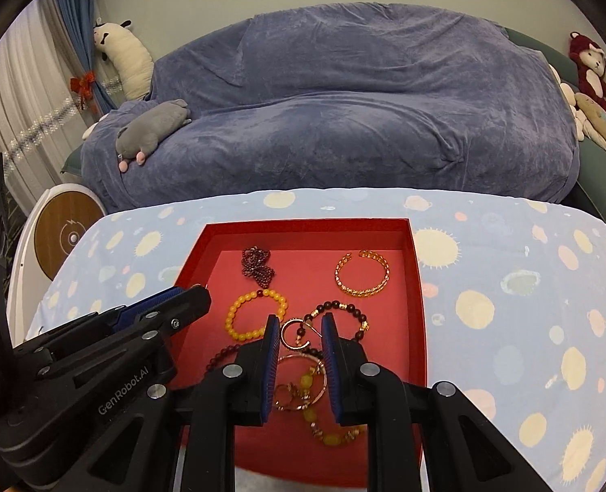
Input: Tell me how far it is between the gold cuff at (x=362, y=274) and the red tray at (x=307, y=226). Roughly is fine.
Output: 79 mm
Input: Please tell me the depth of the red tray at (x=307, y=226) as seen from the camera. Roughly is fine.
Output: 275 mm
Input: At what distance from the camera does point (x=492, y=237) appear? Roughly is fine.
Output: 263 mm
